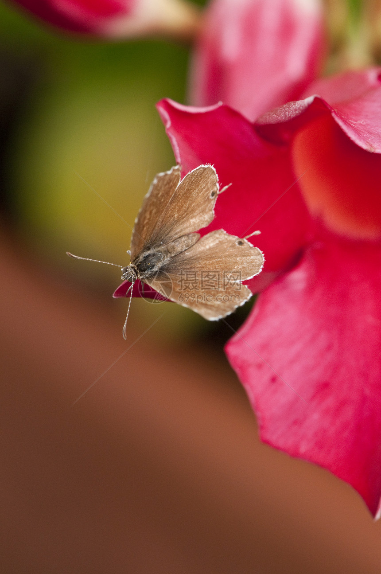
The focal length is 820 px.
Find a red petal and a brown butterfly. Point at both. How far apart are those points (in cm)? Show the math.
Red petal: pixel (247, 179), depth: about 9.8 cm
Brown butterfly: pixel (186, 249), depth: about 8.7 cm
Gap in the image plane: about 1.2 cm
Depth gap = 9.8 - 8.7 = 1.1 cm
Straight-line distance = sqrt(gap in the image plane^2 + depth gap^2) = sqrt(1.2^2 + 1.1^2) = 1.6 cm
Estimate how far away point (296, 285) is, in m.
0.110
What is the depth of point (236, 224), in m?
0.096
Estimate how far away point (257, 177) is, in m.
0.100
